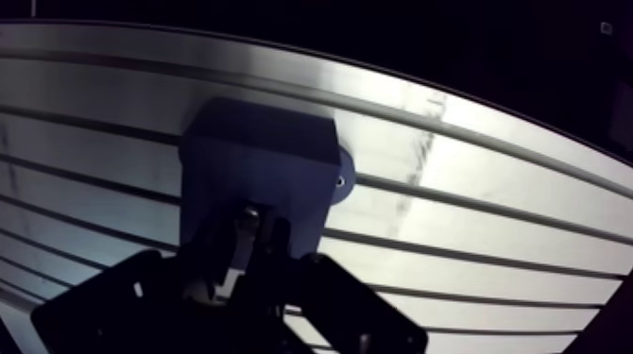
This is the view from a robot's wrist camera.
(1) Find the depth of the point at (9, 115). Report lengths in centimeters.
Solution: 22.2 cm.
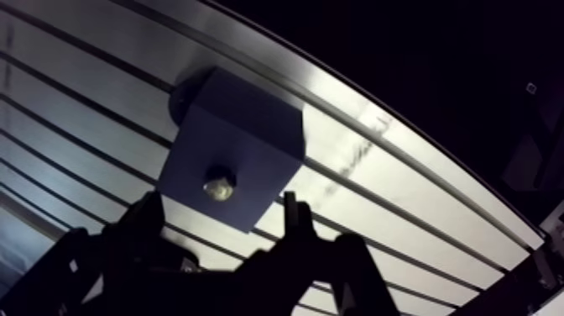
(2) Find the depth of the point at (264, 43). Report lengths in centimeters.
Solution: 21.9 cm.
